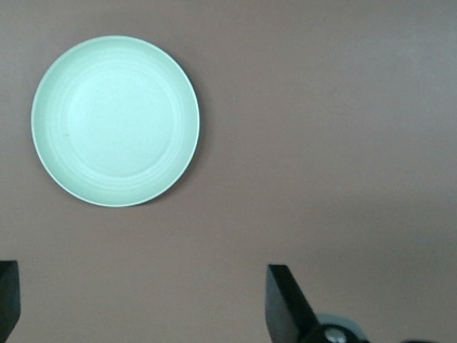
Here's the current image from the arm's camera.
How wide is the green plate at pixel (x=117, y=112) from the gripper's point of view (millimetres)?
229mm.

